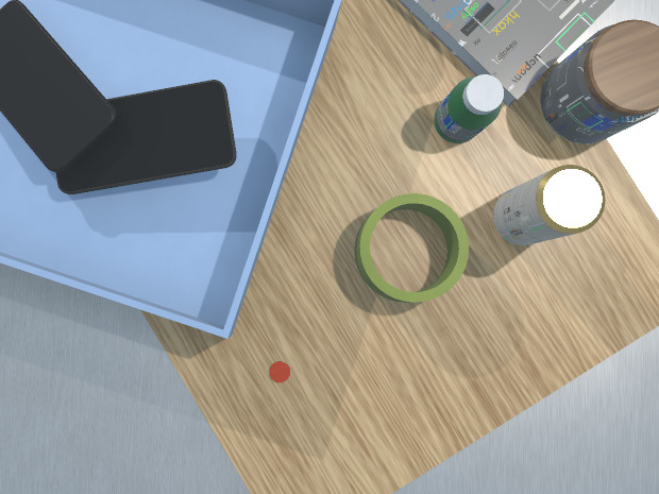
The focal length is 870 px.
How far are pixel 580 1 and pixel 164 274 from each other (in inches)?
17.53

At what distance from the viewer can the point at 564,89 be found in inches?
29.08

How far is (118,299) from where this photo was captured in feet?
2.280

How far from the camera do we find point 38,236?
0.765m

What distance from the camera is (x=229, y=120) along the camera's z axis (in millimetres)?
741

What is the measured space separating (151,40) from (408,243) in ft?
0.980

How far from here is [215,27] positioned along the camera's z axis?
78.9cm

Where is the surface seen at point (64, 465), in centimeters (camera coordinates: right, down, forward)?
(-23.5, 19.4, 75.7)

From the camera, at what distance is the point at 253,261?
2.312ft

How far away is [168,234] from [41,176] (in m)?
0.125

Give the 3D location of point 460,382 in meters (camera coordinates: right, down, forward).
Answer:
(0.118, 0.122, 0.785)

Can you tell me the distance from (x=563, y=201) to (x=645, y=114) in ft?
0.359

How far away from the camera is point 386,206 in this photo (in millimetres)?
743

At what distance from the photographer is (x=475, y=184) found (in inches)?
31.44

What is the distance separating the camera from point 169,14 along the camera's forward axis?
2.581 ft

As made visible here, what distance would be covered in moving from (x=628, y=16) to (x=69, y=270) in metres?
0.564

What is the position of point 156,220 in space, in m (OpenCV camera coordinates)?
(-0.156, -0.024, 0.773)
